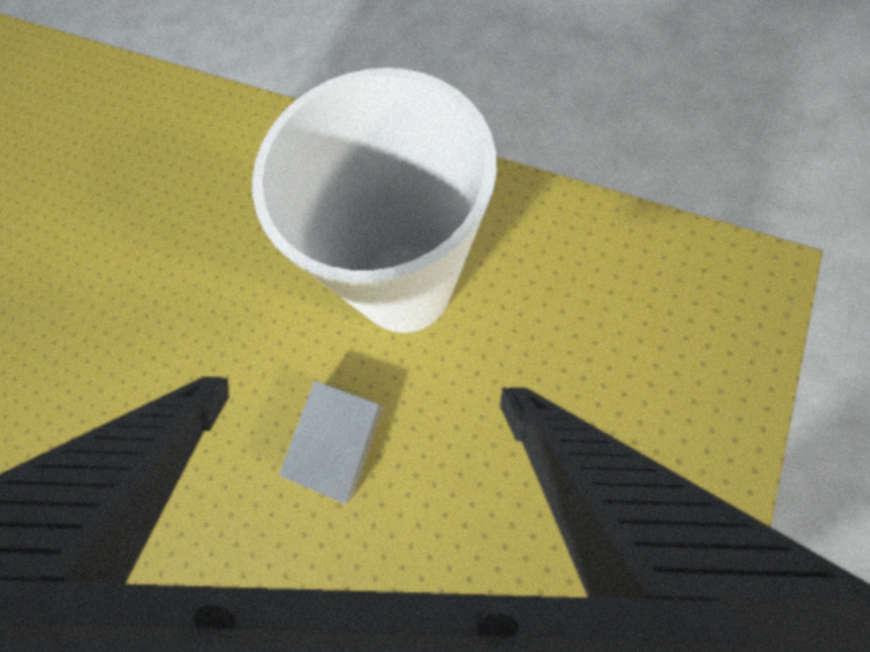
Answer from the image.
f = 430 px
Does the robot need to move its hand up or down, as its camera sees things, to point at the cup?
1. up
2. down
1. up
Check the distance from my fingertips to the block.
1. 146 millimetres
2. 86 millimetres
2. 86 millimetres
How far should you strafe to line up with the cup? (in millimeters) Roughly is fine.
right 4 millimetres
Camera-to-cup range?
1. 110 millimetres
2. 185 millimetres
2. 185 millimetres
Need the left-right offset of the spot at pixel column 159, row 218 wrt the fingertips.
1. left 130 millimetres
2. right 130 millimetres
1. left 130 millimetres
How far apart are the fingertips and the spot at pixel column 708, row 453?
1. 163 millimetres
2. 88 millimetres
1. 163 millimetres
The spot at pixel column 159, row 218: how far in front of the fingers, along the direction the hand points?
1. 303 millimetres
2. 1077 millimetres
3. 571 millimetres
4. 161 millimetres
4. 161 millimetres
